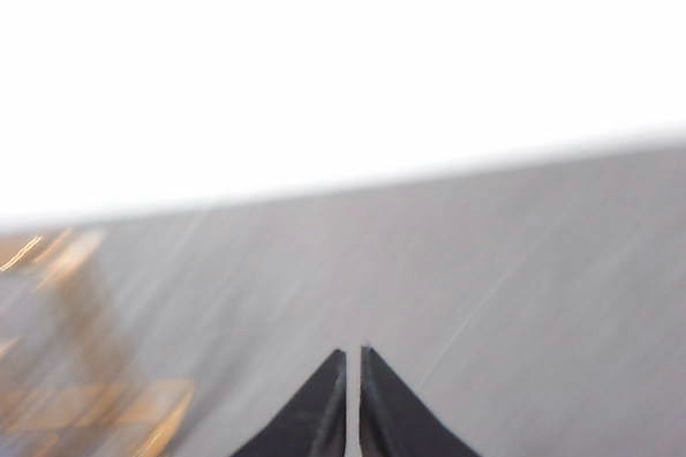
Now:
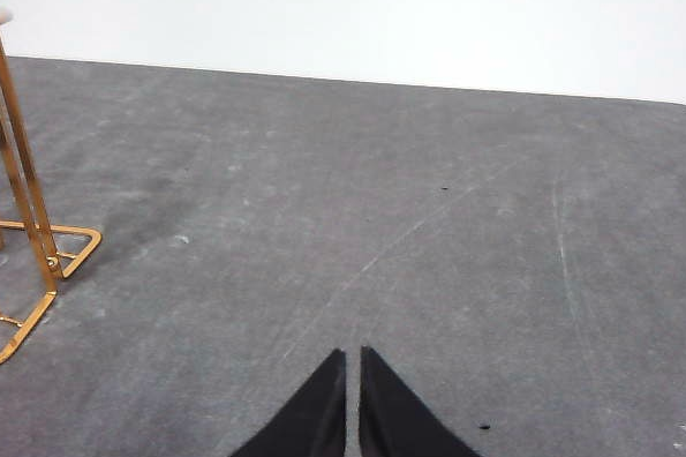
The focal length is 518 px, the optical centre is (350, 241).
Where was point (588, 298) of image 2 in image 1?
[640, 378]
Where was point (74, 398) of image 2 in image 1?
out of view
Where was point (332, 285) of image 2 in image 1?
hidden
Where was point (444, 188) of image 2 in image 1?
[485, 274]
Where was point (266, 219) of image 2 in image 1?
[330, 341]
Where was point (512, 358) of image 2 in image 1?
out of view
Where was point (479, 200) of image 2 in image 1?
[520, 281]
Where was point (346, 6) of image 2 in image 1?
[363, 104]
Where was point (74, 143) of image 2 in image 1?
[153, 290]
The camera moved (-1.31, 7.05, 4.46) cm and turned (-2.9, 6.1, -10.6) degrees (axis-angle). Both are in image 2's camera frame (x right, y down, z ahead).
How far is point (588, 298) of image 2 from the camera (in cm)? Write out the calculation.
In image 1: (640, 378)
Lens distortion: small
Corrected for the turn = (640, 378) rotated by (2.9, -6.1, 10.6) degrees = (543, 387)
Parallax in y = 387 - 298 = 89 px
Pixels from centre = 387 - 241 = 146 px
Depth = (focal length * move down - pixels from centre * move ahead) / parallax = (518 * 7.05 - 146 * 4.46) / 89 = (3651.9 - 651.16) / 89 = 3000.74 / 89 = 33.7 cm
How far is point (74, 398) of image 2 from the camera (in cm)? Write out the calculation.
In image 1: out of view, so can't triangulate
Depth ≈ 25.1 cm
